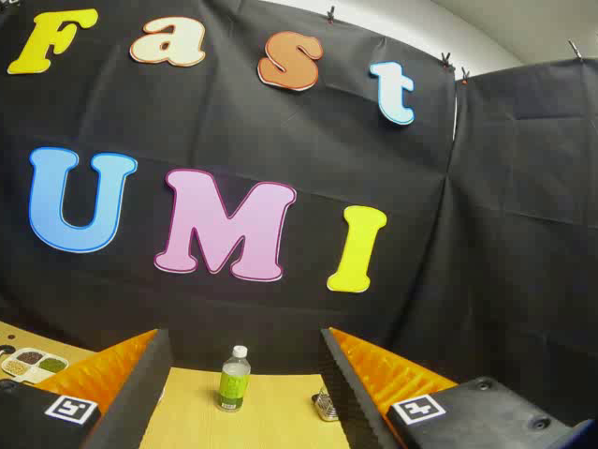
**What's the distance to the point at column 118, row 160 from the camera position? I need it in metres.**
0.682 metres

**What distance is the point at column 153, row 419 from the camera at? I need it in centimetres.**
47.5 centimetres

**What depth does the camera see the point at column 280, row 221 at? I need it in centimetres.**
82.6 centimetres

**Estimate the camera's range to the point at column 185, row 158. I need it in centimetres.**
74.0 centimetres

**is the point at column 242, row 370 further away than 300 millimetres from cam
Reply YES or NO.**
YES

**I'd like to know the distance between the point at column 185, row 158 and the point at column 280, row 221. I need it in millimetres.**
317 millimetres

